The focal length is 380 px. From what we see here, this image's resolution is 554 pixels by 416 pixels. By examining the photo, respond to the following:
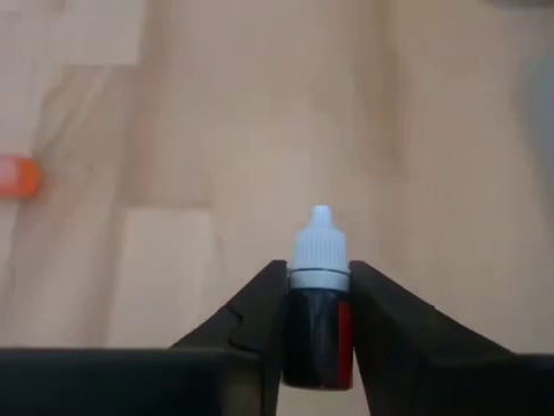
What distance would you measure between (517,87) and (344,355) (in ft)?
0.595

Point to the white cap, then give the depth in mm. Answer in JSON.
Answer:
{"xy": [320, 249], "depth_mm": 97}

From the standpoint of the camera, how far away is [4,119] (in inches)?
7.53

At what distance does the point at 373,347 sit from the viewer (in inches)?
3.17

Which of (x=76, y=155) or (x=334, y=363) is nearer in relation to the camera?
(x=334, y=363)

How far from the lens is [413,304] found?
7.6 cm

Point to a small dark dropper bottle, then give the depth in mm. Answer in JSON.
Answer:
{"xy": [319, 329], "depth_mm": 88}

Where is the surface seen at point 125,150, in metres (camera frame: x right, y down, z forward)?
(-0.074, -0.028, 0.185)

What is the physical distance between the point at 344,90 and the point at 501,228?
10.2 cm

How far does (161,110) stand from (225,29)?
2.30 inches

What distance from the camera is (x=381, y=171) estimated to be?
181 millimetres

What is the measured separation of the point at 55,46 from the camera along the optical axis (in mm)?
203

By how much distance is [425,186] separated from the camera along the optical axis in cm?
17.8

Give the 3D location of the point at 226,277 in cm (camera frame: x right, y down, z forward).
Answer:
(-2.2, 3.1, 16.8)

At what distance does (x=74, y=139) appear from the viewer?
0.188 meters

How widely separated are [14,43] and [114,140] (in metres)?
0.084

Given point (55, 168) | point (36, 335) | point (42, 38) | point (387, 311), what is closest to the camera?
point (387, 311)

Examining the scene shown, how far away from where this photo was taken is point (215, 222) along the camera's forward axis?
175 millimetres
